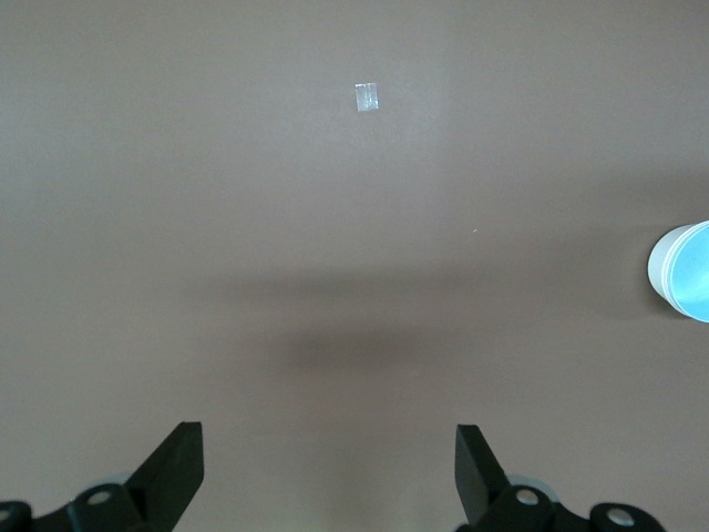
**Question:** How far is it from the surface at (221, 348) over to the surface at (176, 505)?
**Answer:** 18 in

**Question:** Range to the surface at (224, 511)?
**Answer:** 24 in

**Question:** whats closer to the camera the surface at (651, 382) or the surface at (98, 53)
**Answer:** the surface at (98, 53)

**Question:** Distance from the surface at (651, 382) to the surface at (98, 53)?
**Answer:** 31 in

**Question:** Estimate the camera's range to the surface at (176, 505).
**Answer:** 5 in

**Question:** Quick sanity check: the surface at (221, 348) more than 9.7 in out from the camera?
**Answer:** yes

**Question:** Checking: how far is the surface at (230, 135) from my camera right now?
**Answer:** 20 in

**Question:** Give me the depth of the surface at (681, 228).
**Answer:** 20 in

